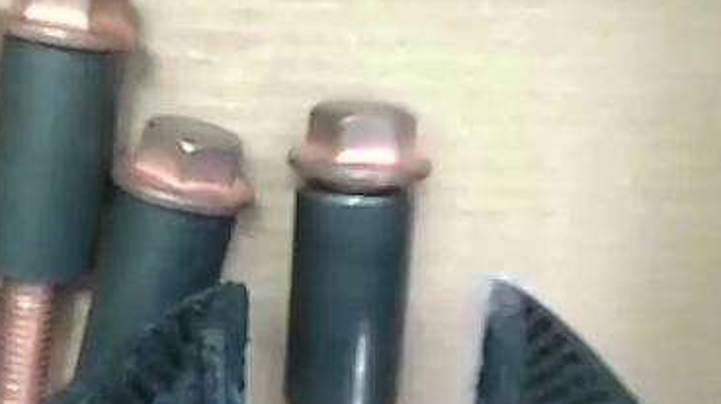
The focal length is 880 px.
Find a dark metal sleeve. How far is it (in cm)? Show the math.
Location: (350, 239)
Edges: (289, 302), (402, 309)
Size in pixels = √((402 − 289)² + (309 − 302)²) = 113 px
True size ≈ 1.7 cm
Depth = focal length × true size / size in pixels = 880 × 1.7 / 113 = 13.2 cm
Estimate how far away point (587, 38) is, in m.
0.139
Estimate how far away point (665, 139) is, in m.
0.142
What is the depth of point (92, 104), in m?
0.123
